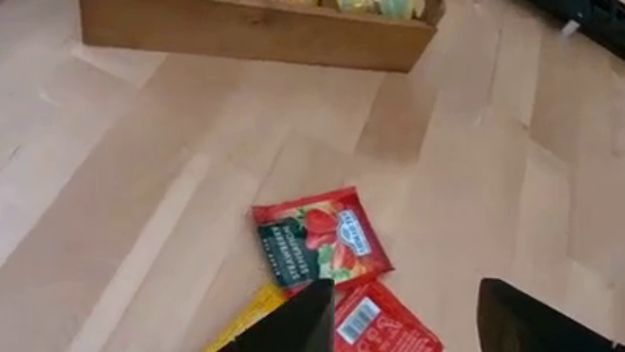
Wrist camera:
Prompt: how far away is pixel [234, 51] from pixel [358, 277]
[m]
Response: Looks like 0.181 metres.

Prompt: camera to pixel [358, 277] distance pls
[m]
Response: 0.309 metres from the camera.

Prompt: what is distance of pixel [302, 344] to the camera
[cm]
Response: Pixel [302, 344] sits about 7.2 centimetres away.

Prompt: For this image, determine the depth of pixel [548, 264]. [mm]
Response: About 367 millimetres.

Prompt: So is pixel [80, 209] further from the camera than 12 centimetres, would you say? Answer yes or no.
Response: yes

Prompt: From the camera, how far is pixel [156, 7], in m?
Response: It's roughly 0.331 metres from the lens.

